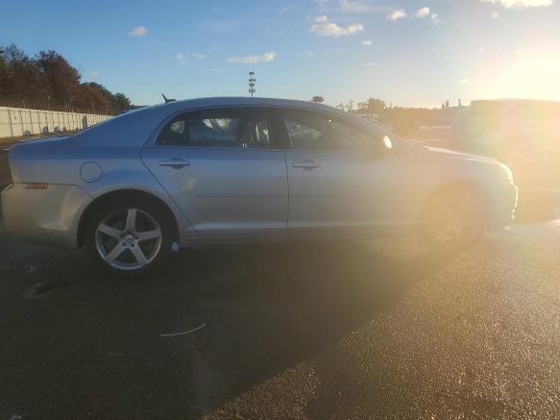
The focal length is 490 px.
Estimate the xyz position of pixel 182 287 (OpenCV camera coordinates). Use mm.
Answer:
(-833, 667, 4150)

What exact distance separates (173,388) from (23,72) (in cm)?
7157

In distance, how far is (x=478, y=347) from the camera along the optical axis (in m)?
3.20

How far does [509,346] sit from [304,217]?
2053mm

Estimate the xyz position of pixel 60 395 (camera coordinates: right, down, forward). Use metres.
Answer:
(-1.16, 0.98, 2.54)

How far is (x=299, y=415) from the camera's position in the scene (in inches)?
96.2

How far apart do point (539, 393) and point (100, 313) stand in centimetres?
291

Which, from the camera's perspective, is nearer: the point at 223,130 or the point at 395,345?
the point at 395,345

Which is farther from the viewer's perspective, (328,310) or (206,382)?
(328,310)

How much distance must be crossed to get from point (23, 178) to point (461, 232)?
435 centimetres

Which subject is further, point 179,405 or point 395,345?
point 395,345

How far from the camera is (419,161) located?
493cm

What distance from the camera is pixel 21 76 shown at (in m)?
63.1

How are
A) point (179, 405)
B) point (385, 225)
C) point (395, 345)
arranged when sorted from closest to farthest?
1. point (179, 405)
2. point (395, 345)
3. point (385, 225)

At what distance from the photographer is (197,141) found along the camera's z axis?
172 inches

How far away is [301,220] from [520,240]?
3.14 meters

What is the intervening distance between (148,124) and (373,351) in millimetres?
2706

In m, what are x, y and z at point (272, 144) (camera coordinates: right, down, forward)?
(-0.07, -0.61, 4.55)

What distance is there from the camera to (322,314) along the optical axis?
3.65 m

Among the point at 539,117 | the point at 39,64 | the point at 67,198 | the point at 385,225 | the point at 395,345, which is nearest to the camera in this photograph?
the point at 395,345

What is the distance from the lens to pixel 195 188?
426 centimetres

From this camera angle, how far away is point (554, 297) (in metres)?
4.12

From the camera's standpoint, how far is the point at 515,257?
17.4ft
